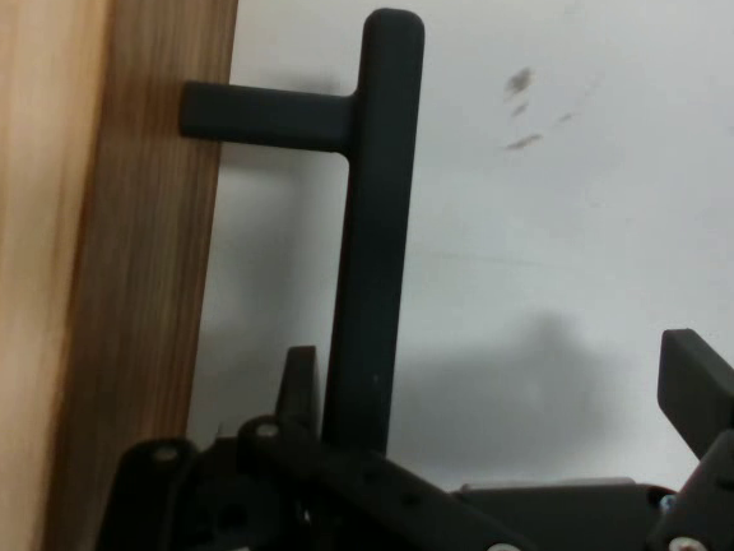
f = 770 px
**Question:** Is the distance from the camera to the spot at (645, 398) smaller than the distance from the camera to the spot at (232, 450)?
**Answer:** no

**Question:** I'd like the distance from the camera to the spot at (585, 69). Answer in a sentence.
**Answer:** It's 244 mm away.

**Question:** Using depth, how far is the spot at (688, 466) from the spot at (233, 28)? Tell me briefly.
**Answer:** About 193 mm, straight-line.

**Question:** Find the depth of the spot at (688, 466). Answer in a sentence.
**Answer:** It's roughly 232 mm from the lens.

**Question:** I want to know how far the spot at (558, 135) is from the camera. Tell me briefly.
**Answer:** Roughly 242 mm from the viewpoint.

**Question:** How far is the spot at (585, 69) to the spot at (572, 151)? Answer in a sentence.
**Answer:** That's roughly 27 mm.

**Question:** What is the Euclidean distance between the spot at (232, 450) and the spot at (558, 135)? Answer in a sentence.
**Answer:** My estimate is 152 mm.

